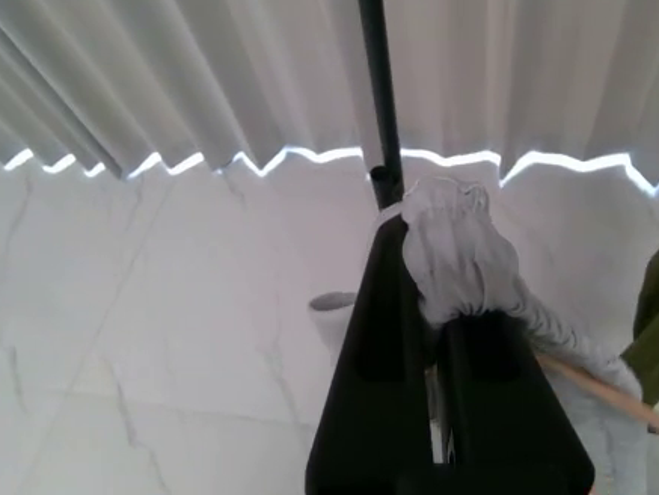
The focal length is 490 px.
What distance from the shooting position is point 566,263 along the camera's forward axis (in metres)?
1.261

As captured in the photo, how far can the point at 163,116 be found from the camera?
5.167 ft

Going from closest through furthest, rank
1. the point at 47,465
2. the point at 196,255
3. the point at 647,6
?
the point at 647,6 → the point at 47,465 → the point at 196,255

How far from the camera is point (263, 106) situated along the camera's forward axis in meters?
1.526

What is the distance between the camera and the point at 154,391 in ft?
4.237

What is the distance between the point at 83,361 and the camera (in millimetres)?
1378

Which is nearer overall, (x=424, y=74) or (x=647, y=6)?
(x=647, y=6)

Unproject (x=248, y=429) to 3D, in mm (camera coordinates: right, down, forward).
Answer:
(-192, 436, 1199)

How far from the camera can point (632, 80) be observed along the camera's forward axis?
3.818ft

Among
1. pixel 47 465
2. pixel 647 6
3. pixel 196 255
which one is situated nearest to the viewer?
pixel 647 6

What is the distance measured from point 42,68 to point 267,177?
26.94 inches

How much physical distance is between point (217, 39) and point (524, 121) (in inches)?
34.29

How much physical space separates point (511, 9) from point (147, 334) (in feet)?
4.079

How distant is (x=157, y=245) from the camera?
1562mm

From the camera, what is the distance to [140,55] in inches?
53.65

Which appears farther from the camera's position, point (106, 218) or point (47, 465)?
point (106, 218)

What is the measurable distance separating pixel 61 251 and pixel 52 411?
531mm

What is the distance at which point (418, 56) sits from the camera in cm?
126.1

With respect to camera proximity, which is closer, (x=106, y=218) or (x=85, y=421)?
(x=85, y=421)

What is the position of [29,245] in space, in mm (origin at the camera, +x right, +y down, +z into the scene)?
(-966, -8, 1670)

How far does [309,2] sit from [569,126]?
78.3 cm

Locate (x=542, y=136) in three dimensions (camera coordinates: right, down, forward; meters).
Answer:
(0.625, -0.326, 1.382)

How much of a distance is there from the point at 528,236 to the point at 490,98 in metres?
0.397
